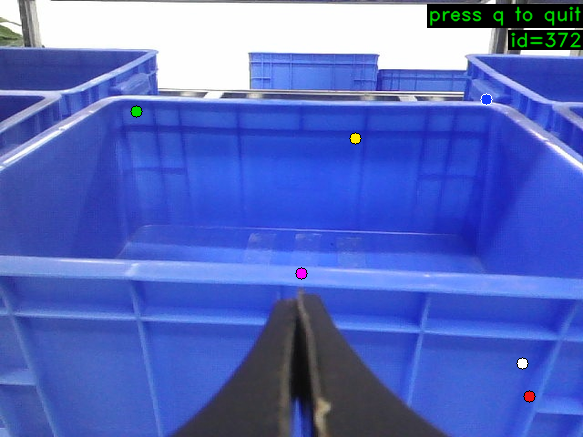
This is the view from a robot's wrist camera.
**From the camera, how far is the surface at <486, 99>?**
approximately 63.3 centimeters

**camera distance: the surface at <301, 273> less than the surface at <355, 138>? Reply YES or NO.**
YES

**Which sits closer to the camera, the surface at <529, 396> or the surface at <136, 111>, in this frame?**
the surface at <529, 396>

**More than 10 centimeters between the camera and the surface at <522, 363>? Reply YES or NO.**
YES

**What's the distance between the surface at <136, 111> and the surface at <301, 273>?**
approximately 36.0 centimeters

